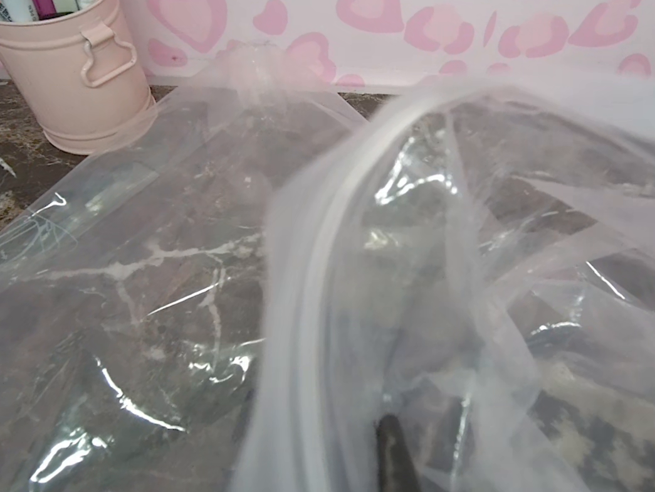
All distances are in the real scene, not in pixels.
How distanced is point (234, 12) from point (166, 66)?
0.10m

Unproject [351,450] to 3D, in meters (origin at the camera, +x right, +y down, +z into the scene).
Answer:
(0.005, 0.037, 0.086)

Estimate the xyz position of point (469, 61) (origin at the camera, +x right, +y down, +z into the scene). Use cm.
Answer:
(16.3, -19.8, 44.8)

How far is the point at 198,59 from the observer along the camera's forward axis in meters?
0.46

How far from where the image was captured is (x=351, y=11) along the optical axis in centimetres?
41.0

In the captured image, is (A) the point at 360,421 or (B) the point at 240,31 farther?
(B) the point at 240,31

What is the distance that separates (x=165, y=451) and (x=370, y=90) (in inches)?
14.10

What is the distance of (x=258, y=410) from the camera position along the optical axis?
0.263ft

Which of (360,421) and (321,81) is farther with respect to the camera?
(321,81)

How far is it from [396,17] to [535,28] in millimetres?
155

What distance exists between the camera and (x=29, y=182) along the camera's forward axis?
1.222 feet

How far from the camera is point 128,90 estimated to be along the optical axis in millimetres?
364

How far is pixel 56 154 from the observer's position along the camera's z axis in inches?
15.33

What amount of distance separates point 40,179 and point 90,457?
0.719 ft

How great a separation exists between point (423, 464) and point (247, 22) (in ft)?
1.36

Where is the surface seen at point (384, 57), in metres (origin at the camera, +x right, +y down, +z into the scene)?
(0.064, -0.197, 0.448)

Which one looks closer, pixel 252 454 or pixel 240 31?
pixel 252 454

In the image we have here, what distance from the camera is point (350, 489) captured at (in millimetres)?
76

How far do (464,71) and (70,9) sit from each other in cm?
37.3

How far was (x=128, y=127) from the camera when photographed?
384 mm

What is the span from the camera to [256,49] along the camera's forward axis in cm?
44.4
